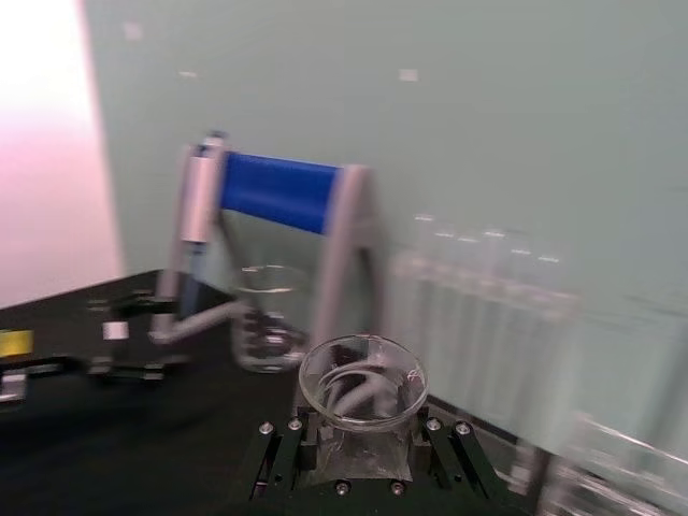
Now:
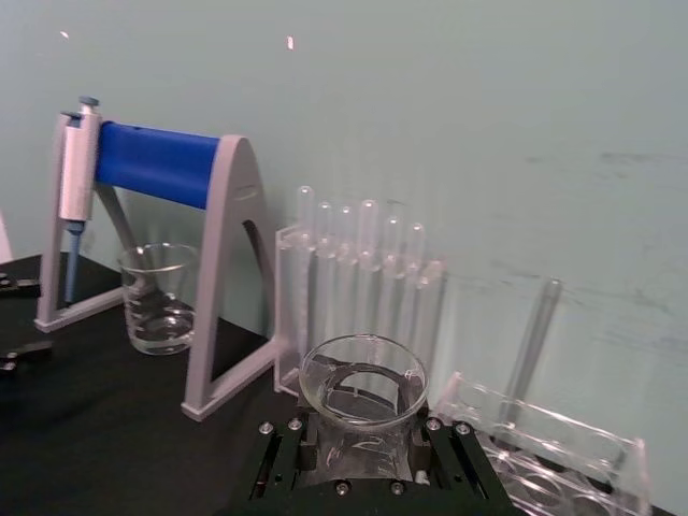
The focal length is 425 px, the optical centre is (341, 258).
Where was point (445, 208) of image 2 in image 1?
[573, 238]
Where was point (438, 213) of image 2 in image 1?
[564, 243]
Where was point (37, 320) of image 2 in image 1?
[152, 332]
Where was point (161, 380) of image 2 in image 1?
[269, 397]
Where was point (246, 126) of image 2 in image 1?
[359, 155]
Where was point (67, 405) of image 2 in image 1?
[186, 415]
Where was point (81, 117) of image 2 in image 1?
[208, 148]
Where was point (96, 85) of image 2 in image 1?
[215, 119]
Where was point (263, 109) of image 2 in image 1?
[377, 138]
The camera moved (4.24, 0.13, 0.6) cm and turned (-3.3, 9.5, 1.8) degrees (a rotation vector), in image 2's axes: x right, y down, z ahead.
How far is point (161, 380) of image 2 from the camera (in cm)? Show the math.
Match in image 1: (269, 397)
Lens distortion: small
With the camera's turn undone = (269, 397) rotated by (3.3, -9.5, -1.8) degrees = (200, 379)
Disparity in x = 200 - 161 = 39 px
Pixels from centre = 200 - 341 = -141 px
Depth = (focal length × move right - pixels from centre × move ahead) / disparity = (425 × 4.24 - (-141) × 0.6) / 39 = (1802 - (-84.6)) / 39 = 1886.6 / 39 = 48.4 cm
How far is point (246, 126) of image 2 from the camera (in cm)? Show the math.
Match in image 1: (359, 155)
Lens distortion: small
With the camera's turn undone = (359, 155) rotated by (3.3, -9.5, -1.8) degrees = (284, 128)
Disparity in x = 284 - 246 = 38 px
Pixels from centre = 284 - 341 = -57 px
Depth = (focal length × move right - pixels from centre × move ahead) / disparity = (425 × 4.24 - (-57) × 0.6) / 38 = (1802 - (-34.2)) / 38 = 1836.2 / 38 = 48.3 cm
